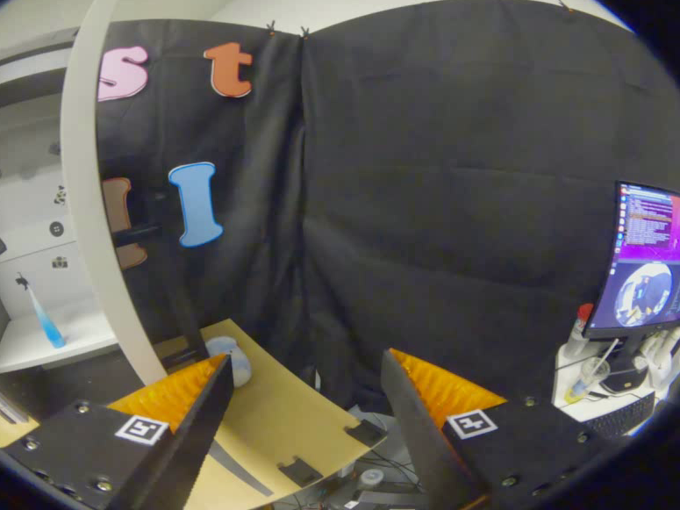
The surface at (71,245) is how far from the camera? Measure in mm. 462 mm
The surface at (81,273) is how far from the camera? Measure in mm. 487 mm
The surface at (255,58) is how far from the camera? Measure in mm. 433 mm
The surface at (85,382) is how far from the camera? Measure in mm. 403 mm
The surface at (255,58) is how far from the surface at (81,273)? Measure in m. 0.70 m
